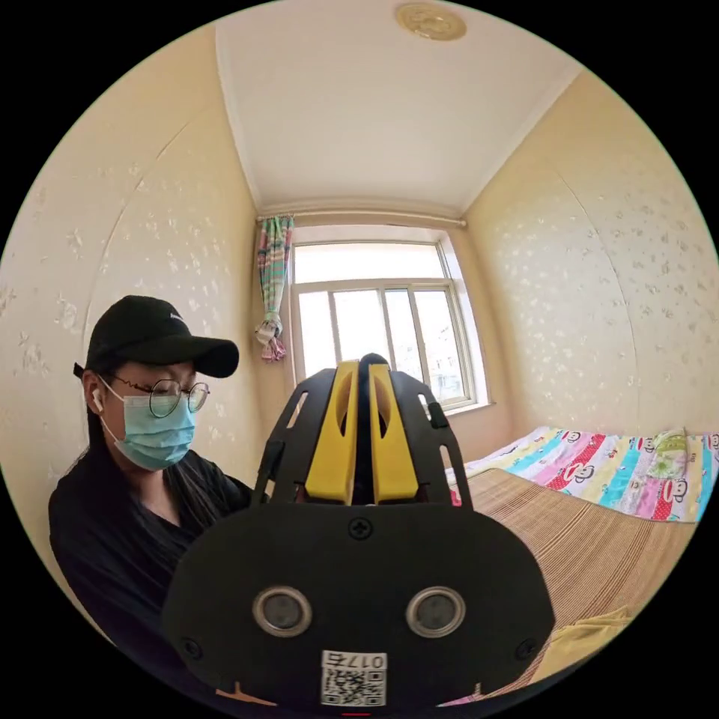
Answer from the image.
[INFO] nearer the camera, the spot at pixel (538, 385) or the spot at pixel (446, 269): the spot at pixel (538, 385)
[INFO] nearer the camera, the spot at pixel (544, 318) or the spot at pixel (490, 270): the spot at pixel (544, 318)
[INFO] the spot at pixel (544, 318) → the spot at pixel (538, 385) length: 0.8 metres
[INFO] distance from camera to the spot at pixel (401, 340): 2.5 metres
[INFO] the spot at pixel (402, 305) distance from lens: 2.5 metres
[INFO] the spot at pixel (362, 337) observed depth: 2.4 metres
